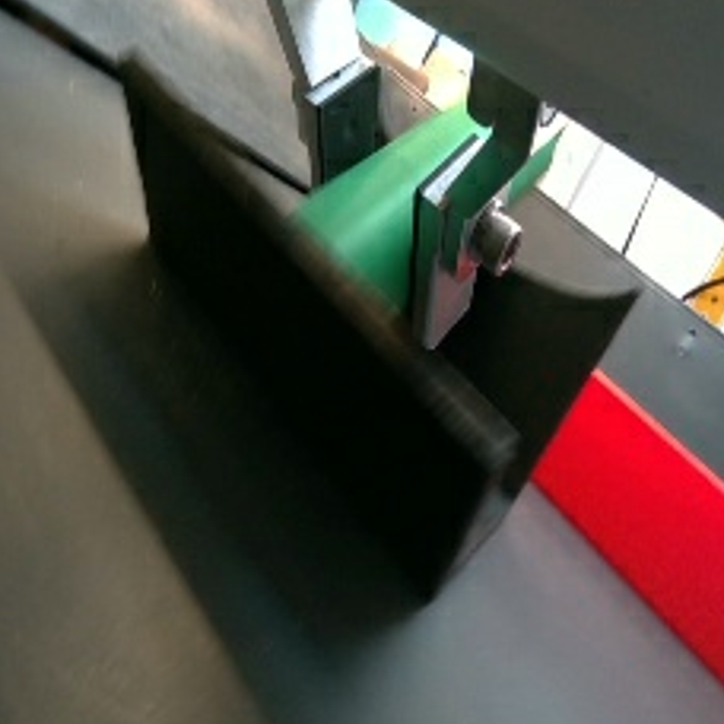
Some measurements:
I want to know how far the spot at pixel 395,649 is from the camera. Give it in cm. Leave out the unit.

9.3

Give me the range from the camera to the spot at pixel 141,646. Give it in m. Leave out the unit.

0.063

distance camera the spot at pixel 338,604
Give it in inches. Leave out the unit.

3.6

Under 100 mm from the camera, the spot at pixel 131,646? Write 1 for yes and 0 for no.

1

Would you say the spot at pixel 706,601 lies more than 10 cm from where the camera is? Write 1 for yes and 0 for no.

1

